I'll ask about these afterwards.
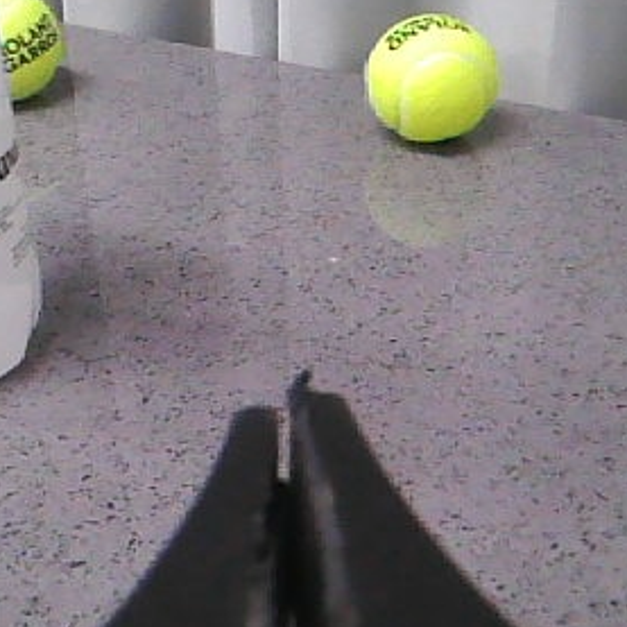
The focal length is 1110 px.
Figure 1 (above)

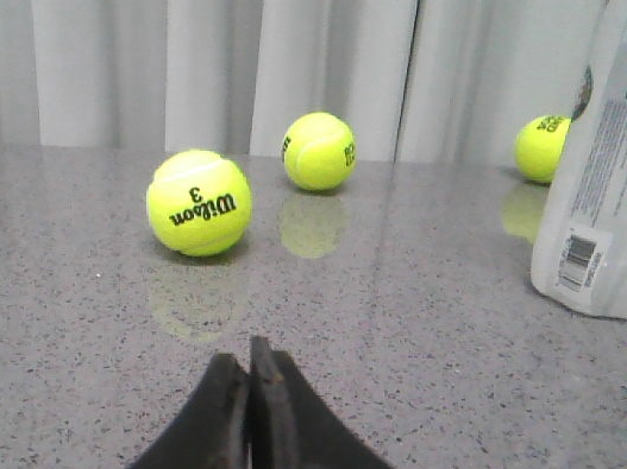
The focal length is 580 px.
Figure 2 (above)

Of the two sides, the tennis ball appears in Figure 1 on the right.
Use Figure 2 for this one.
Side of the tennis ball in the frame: left.
